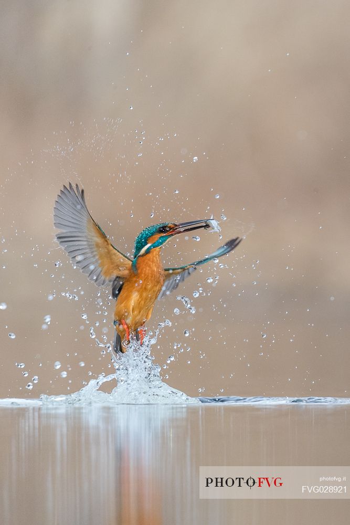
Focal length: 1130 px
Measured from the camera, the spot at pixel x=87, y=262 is 88.5 centimetres away.
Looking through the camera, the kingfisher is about 88.4 centimetres away.
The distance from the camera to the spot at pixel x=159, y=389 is 85.3 centimetres.
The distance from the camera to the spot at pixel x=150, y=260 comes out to 86.4 centimetres.
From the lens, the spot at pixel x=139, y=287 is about 86.1 centimetres away.
